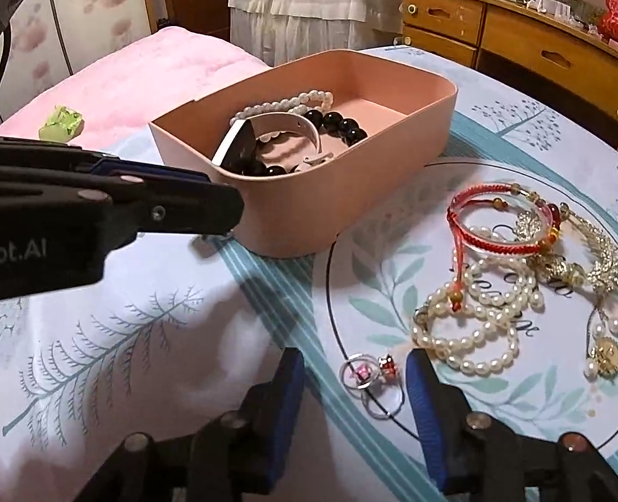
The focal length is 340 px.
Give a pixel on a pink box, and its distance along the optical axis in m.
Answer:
(407, 140), 0.170 m

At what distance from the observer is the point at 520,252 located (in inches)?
5.28

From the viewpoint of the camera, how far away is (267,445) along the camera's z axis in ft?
0.233

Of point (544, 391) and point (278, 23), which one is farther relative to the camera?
point (278, 23)

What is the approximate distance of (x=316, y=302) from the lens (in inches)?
5.79

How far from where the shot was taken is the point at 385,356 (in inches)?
4.98

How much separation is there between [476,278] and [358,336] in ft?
0.215

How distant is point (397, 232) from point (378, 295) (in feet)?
0.133

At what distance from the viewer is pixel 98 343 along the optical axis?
0.143 metres

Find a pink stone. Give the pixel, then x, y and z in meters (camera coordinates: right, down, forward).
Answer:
[365,375], at (0.021, 0.049, 0.123)

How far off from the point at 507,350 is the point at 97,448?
0.621 ft

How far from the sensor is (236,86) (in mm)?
215

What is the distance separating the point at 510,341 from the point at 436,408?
6.9cm

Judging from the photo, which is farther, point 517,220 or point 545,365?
point 517,220

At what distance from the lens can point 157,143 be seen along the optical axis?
195 mm

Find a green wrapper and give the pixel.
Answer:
(60,123)

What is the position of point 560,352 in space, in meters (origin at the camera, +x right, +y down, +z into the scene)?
(0.113, 0.045, 0.114)

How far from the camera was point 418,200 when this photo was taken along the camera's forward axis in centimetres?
18.4

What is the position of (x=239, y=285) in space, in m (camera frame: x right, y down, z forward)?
(-0.034, 0.016, 0.158)

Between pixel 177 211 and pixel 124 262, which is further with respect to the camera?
pixel 124 262
